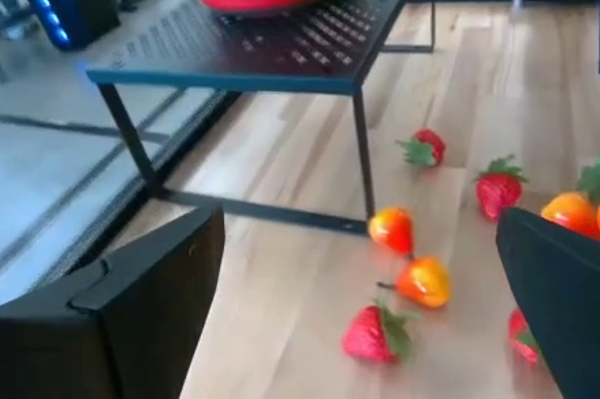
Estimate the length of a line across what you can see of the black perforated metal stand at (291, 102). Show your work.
Actual size ≈ 17.7 cm
Edges: (265, 18), (331, 229)
Size in the image = √((331 − 265)² + (229 − 18)²) = 221 px
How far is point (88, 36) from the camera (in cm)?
315.0
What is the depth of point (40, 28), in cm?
338.7
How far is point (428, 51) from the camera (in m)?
0.56
